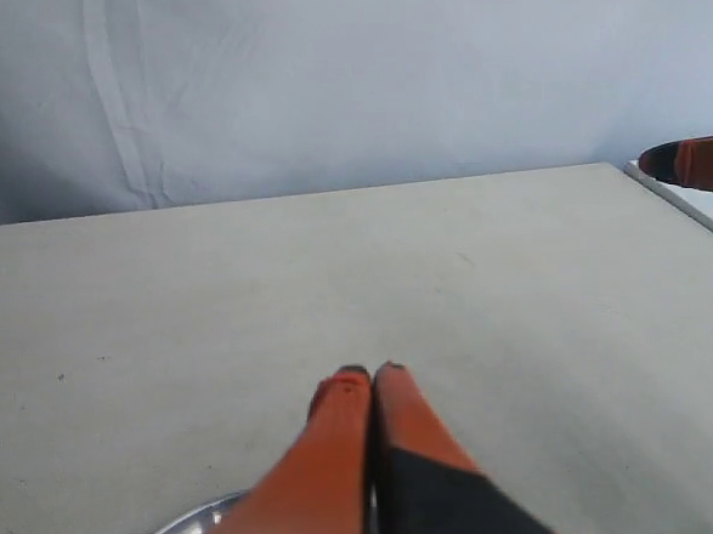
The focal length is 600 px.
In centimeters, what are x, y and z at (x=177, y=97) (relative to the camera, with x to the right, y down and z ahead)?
(-20.5, -19.5, 68.9)

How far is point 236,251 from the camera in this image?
0.68 metres

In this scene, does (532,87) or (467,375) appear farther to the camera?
(532,87)

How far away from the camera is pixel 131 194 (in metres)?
0.75

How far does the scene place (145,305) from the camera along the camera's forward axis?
0.59 meters

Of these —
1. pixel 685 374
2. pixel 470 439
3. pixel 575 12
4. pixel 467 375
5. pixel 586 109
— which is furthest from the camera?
pixel 586 109

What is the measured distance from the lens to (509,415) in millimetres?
558

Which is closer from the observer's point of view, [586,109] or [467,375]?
[467,375]

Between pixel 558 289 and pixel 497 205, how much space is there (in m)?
0.19

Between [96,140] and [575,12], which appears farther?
[575,12]

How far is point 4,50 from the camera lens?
1.931 feet

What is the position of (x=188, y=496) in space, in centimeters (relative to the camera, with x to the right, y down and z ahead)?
(-12.1, 16.6, 44.4)

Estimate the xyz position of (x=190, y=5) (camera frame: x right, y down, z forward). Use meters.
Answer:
(-0.175, -0.275, 0.628)

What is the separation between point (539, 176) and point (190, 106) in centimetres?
57.2

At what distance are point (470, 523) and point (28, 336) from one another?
554 millimetres

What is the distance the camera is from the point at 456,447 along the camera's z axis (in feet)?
0.28

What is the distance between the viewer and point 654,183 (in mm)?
1004

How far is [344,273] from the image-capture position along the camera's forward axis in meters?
0.68

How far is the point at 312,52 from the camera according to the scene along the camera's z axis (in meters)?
0.72

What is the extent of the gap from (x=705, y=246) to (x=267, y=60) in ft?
2.22

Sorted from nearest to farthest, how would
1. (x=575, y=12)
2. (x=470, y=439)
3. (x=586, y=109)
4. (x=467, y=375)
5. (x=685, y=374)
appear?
(x=470, y=439)
(x=467, y=375)
(x=685, y=374)
(x=575, y=12)
(x=586, y=109)

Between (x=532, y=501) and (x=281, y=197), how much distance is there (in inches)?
18.68

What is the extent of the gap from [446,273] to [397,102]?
0.26 m
